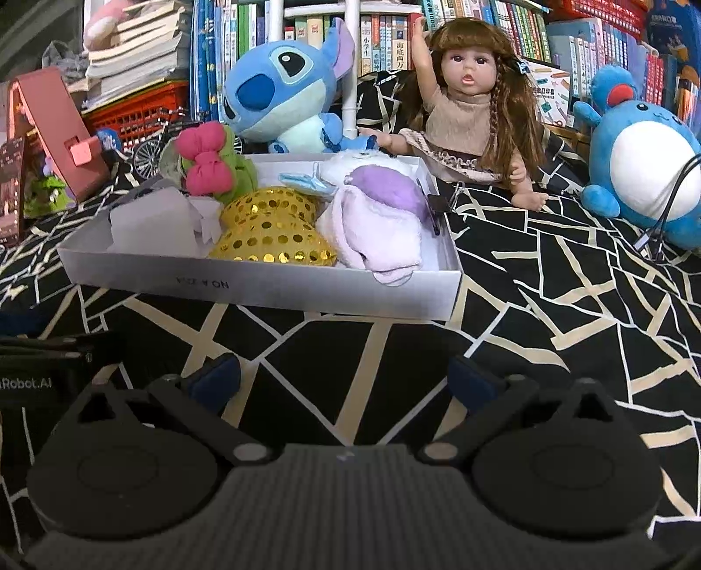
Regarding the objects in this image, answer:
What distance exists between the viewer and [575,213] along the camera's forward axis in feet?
1.07

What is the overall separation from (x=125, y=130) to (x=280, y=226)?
461 mm

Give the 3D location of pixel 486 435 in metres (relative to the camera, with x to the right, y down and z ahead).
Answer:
(0.032, 0.036, 0.065)

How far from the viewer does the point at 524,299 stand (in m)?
0.20

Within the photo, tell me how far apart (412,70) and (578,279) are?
1.125ft

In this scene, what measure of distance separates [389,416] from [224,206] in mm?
220

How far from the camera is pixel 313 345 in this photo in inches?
6.58

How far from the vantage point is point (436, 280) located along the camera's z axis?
16.7 centimetres

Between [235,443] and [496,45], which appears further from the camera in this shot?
[496,45]

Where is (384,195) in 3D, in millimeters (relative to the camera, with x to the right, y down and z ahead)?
(26, -60, 223)

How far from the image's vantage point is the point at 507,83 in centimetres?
30.3

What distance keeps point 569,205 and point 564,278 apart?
7.71 inches

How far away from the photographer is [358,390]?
147 mm

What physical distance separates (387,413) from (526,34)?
23.76 inches

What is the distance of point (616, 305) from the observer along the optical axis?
0.631 ft

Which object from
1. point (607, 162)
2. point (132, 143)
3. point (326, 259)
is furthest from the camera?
point (132, 143)

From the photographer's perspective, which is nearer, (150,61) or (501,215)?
(501,215)

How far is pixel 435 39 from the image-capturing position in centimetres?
30.3

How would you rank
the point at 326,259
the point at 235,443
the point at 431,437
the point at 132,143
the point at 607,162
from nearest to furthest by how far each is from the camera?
the point at 235,443
the point at 431,437
the point at 326,259
the point at 607,162
the point at 132,143

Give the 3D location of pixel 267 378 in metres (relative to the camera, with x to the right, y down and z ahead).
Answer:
(-0.039, 0.048, 0.152)

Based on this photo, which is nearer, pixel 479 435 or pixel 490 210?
pixel 479 435

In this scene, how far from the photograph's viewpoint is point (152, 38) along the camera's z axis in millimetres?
328

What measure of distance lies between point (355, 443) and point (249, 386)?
0.190 feet
